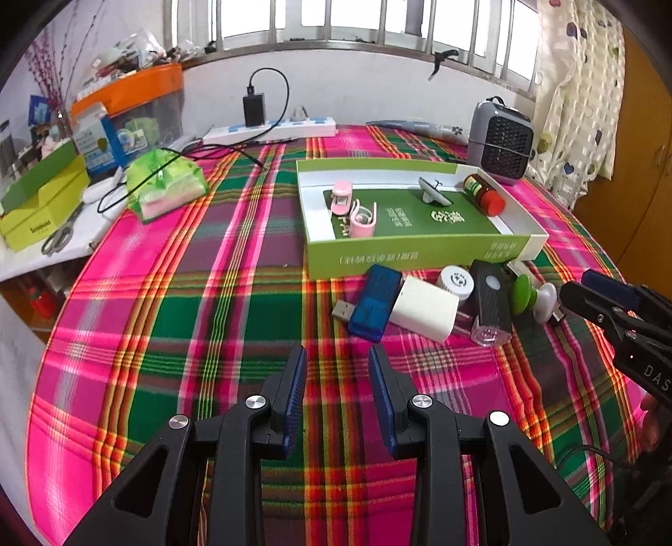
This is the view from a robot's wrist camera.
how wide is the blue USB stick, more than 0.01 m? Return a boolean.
true
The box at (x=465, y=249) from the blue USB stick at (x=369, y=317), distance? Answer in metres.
~0.102 m
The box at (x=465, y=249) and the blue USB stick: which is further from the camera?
It's the box.
